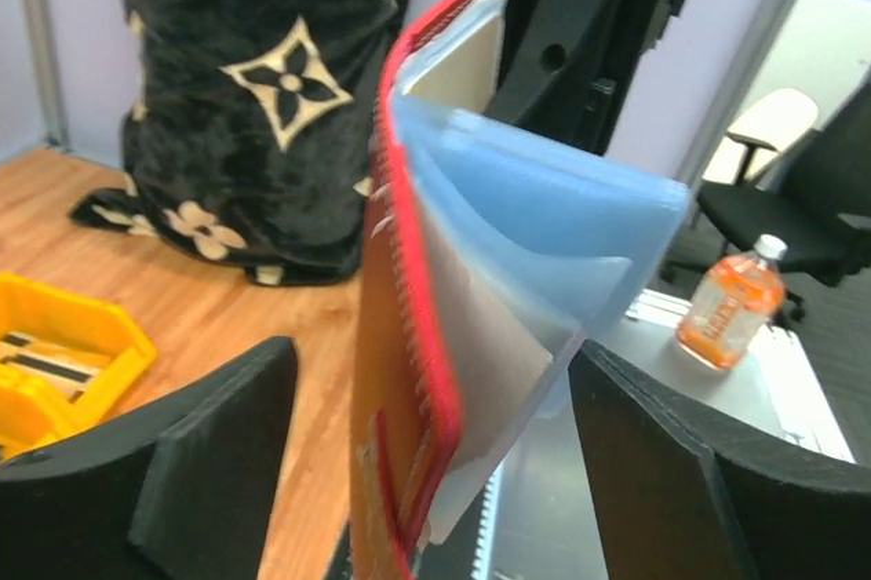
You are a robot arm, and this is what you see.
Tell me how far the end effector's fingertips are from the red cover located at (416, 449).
5.3cm away.

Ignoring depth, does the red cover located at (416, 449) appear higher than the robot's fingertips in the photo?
No.

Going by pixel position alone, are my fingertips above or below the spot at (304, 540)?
In the photo, the fingertips are above the spot at (304, 540).

